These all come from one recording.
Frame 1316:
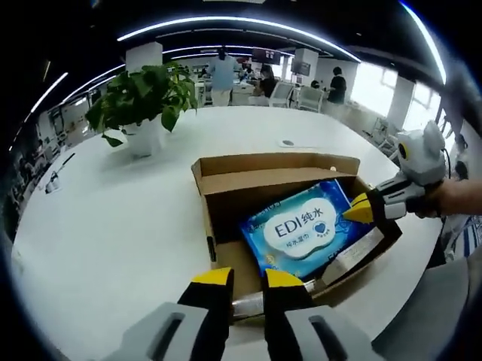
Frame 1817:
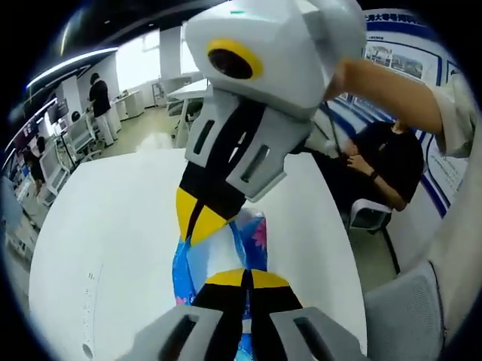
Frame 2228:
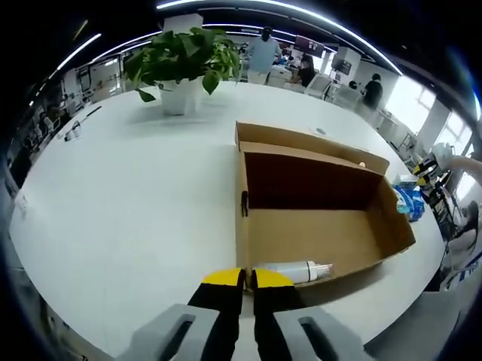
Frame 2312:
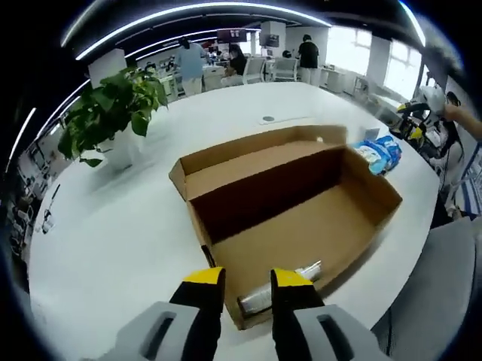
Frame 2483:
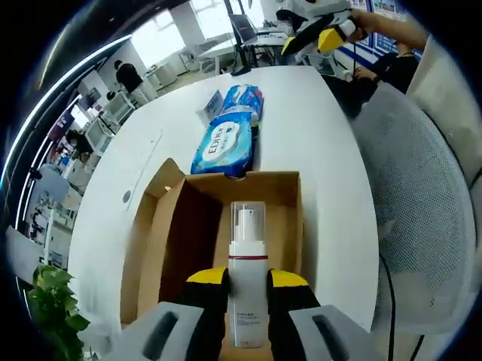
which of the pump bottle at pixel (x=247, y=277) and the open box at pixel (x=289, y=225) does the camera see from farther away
The open box
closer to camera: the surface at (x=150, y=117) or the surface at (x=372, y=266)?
The surface at (x=372, y=266)
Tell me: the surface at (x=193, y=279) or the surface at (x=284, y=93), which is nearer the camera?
The surface at (x=193, y=279)
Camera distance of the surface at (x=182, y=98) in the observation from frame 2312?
226.6cm
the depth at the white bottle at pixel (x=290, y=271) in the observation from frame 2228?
16.7cm
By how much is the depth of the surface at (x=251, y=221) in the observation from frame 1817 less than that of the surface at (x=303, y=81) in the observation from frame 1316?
267.7cm
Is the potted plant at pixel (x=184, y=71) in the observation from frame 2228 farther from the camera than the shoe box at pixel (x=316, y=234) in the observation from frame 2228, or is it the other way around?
The potted plant
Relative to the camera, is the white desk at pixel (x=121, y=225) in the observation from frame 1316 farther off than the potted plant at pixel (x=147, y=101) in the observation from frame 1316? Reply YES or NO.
NO
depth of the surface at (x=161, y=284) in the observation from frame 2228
15.9cm
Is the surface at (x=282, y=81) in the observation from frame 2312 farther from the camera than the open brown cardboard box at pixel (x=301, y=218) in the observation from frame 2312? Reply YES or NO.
YES
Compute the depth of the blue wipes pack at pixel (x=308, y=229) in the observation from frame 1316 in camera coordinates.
20.3cm
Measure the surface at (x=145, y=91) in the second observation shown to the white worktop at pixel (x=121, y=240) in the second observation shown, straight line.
450.8cm
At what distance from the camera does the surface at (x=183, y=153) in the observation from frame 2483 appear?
37.6cm
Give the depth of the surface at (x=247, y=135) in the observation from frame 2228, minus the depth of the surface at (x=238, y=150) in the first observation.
-14.8cm
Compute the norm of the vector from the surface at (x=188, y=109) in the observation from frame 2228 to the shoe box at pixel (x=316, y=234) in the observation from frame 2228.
48.7cm
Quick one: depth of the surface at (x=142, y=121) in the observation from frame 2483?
60.3cm
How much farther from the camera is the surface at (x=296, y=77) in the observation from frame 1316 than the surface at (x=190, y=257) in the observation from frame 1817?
256.1cm
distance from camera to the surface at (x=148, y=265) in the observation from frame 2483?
20.6cm
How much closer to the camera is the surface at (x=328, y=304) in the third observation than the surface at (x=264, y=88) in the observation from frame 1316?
195.7cm
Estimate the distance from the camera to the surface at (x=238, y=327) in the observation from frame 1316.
15.5cm
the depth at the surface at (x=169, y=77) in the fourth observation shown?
208.9cm
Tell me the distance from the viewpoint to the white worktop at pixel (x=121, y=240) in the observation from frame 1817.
26.8cm
